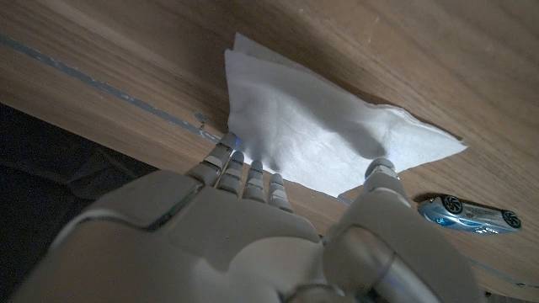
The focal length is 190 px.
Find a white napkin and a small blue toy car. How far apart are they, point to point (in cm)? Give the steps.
White napkin: at (312, 118), depth ≈ 11.9 cm
Small blue toy car: at (467, 213), depth ≈ 15.9 cm
Offset across the image ≈ 15.6 cm
Depth offset = 15.9 - 11.9 = 4.0 cm
Total distance = sqrt(offset across the image^2 + depth offset^2) = sqrt(15.6^2 + 4.0^2) = 16.1 cm
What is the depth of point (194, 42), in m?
0.109
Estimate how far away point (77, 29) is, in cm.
12.9
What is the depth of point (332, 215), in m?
0.314
